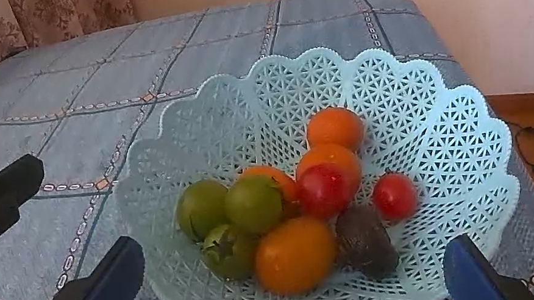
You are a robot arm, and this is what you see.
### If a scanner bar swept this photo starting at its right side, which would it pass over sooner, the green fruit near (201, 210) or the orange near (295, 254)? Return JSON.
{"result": "the orange"}

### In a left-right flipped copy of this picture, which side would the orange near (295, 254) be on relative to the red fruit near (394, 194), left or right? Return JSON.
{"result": "right"}

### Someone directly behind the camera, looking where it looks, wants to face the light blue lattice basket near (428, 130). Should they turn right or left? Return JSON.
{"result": "right"}

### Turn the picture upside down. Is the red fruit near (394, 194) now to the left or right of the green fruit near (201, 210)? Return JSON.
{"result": "left"}

